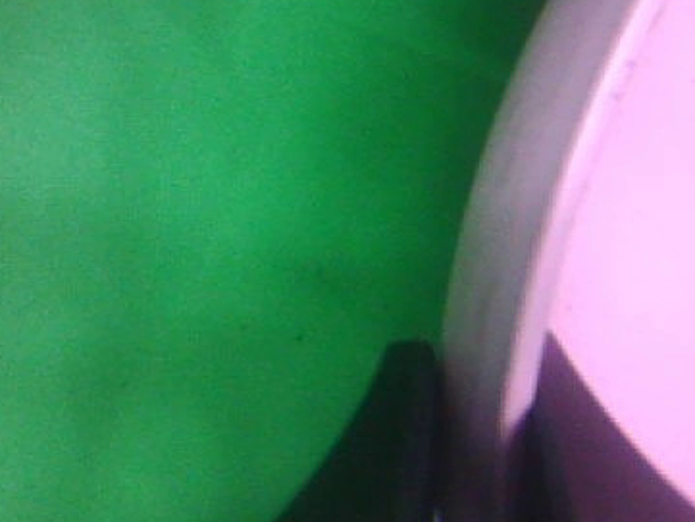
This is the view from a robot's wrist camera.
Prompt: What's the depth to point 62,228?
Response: approx. 17.5 cm

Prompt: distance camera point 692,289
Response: approx. 13.3 cm

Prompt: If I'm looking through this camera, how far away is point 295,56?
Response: approx. 18.8 cm

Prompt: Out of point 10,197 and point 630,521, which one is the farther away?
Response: point 10,197

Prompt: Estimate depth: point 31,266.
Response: approx. 17.4 cm

